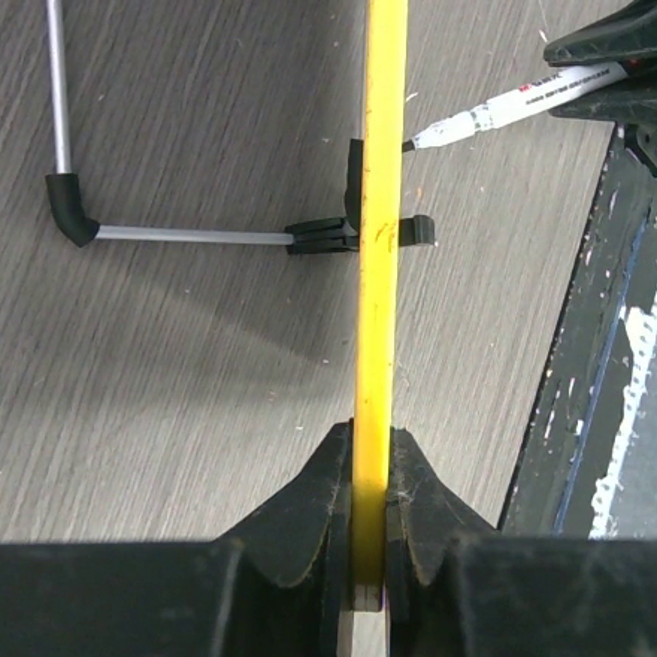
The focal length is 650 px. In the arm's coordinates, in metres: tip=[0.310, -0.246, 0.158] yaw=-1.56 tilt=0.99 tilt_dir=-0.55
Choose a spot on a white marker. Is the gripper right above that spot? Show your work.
White marker: pixel (577, 81)
Going straight down, the gripper lands at: (146, 383)
Gap right in the picture ≈ 0.102 m
Gap up in the picture ≈ 0.107 m
Picture right, in the arm's axes = (cos(yaw), sin(yaw)) = (cos(-1.56), sin(-1.56)) = (0.011, -1.000)
Picture up, in the arm's axes = (-sin(yaw), cos(yaw)) = (1.000, 0.011)
Move = gap right × picture right + gap up × picture up = 0.102 × (0.011, -1.000) + 0.107 × (1.000, 0.011) = (0.108, -0.101) m
Goal = tip + move = (0.310, -0.246) + (0.108, -0.101) = (0.418, -0.347) m
Length of the move = √(0.108² + (-0.101)²) = 0.148 m
Lined up (within 0.02 m)? 0.148 ≥ 0.02, so no
